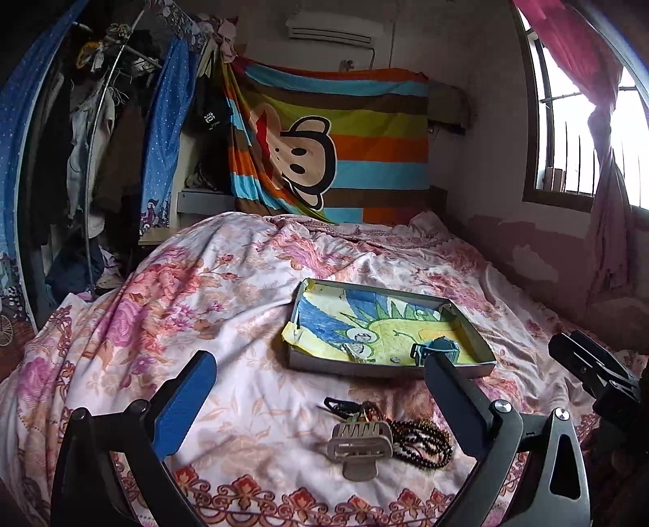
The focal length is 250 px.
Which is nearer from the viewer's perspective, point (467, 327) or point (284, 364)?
point (284, 364)

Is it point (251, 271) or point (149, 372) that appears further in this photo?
point (251, 271)

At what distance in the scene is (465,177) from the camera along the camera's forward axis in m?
1.616

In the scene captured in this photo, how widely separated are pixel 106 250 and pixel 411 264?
1.492 metres

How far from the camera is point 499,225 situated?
1.228 m

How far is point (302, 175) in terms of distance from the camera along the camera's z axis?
1.584 m

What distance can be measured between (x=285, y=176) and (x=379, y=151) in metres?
0.717

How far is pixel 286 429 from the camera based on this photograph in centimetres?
23.8

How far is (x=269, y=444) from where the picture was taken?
0.194m

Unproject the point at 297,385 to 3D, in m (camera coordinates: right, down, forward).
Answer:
(-0.029, 0.132, 0.300)

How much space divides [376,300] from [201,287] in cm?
36.3

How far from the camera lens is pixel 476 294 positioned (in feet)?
2.670

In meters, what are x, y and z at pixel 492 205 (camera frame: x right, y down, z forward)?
(1.124, -0.504, 1.294)

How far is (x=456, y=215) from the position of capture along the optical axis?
1741 mm

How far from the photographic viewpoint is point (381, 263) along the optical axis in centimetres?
93.0

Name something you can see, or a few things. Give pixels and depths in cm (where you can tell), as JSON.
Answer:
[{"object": "floral bedspread", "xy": [202, 292], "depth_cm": 41.4}, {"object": "shallow grey tray", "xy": [470, 367], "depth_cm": 32.5}, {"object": "blue watch", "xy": [436, 349]}, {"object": "black clip", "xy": [345, 405], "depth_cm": 28.0}, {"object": "striped monkey blanket", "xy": [324, 146], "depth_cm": 154.1}]

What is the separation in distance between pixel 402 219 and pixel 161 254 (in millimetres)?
1583

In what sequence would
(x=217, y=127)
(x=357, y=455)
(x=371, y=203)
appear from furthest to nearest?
(x=371, y=203) > (x=217, y=127) > (x=357, y=455)
